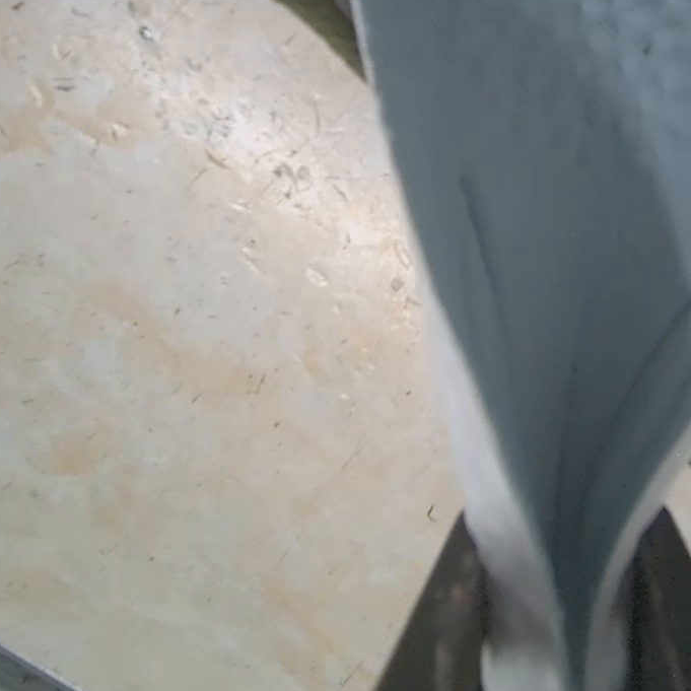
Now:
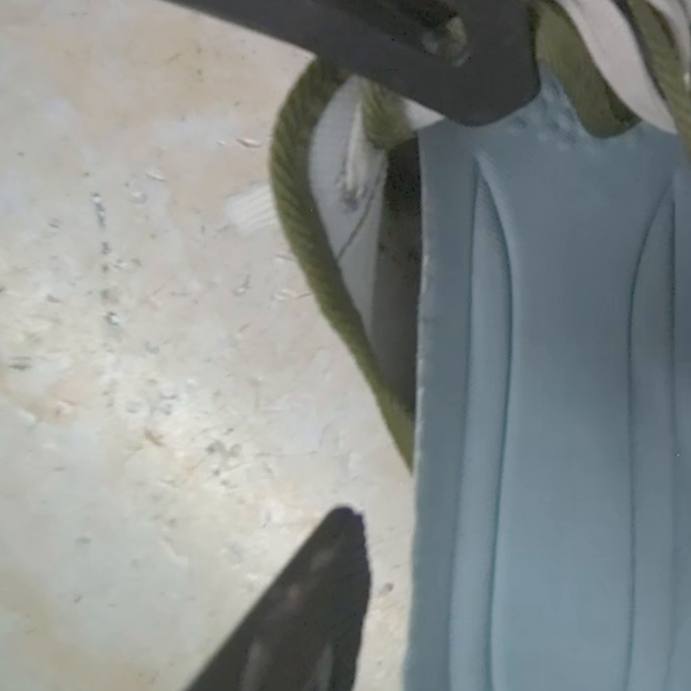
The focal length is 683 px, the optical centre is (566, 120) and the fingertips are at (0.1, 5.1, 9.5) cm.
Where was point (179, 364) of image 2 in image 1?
[227, 83]
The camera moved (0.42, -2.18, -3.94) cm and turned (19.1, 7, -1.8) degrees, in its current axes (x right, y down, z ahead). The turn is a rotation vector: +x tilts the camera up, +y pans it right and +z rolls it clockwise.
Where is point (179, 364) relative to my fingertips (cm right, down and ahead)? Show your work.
In image 1: (227, 83)
Lens distortion: small
With the camera's turn undone = (227, 83) rotated by (-19.1, -7, 1.8) degrees = (97, 309)
Disparity in x = 97 - 179 = -82 px
Pixels from centre = 97 - 566 = -469 px
Depth = (focal length × move right - pixels from centre × move ahead) / disparity = (683 × 0.42 - (-469) × (-3.94)) / (-82) = (286.86 - 1847.86) / (-82) = -1561 / (-82) = 19.0 cm
Right of the camera ≈ -10.8 cm
Down from the camera ≈ 6.3 cm
Offset = (right, down, depth) - fingertips = (-10.8, 6.3, 19.0) - (0.1, 5.1, 9.5) = (-10.9, 1.2, 9.5) cm
Would the fingertips close on that exact spot? no
